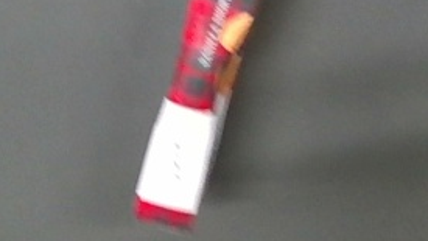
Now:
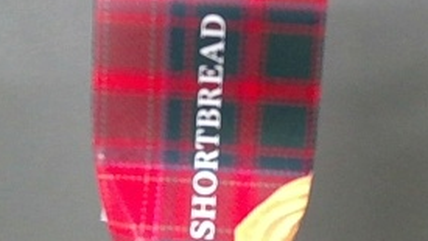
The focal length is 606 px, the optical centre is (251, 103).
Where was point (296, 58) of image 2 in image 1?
moved
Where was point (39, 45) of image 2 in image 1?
out of view
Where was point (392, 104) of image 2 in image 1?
out of view
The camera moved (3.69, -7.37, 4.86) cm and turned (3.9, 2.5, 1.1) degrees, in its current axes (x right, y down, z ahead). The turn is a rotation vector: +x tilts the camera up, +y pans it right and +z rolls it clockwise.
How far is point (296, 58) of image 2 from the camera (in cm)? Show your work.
Match in image 1: it moved, so can't triangulate
Depth by eye ≈ 10.1 cm
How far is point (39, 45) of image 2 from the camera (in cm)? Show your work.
Match in image 1: out of view, so can't triangulate
Depth by eye ≈ 42.0 cm
